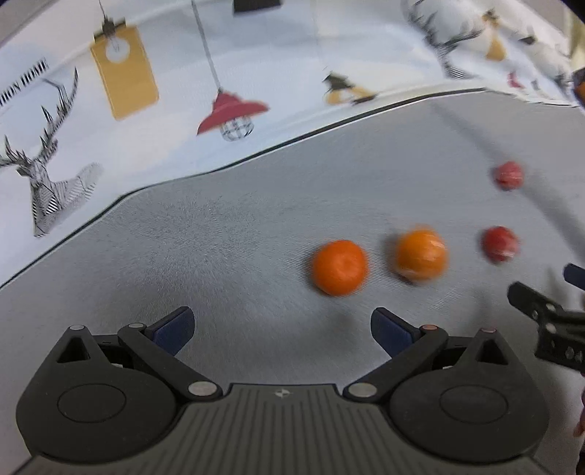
What's the range from the camera to the deep orange mandarin at (339,267)? Answer: About 16.8 cm.
Depth estimate for the grey sheet at (226,248), please. Answer: About 20.0 cm.
does the camera sit more than 11 cm from the paler orange fruit at (421,254)
Reply YES or NO. Answer: YES.
How far from the camera would you say the red fruit at (499,243) is? Answer: About 18.0 cm.
Quick one: how much further out is point (191,125) than point (370,235)? Answer: About 6.1 cm.
Estimate depth: point (284,257). Answer: About 19.5 cm.
Which is farther from the spot the photo was taken from, point (323,301) or point (427,134)? Answer: Point (427,134).
what depth is point (409,88) at Answer: About 27.8 cm.
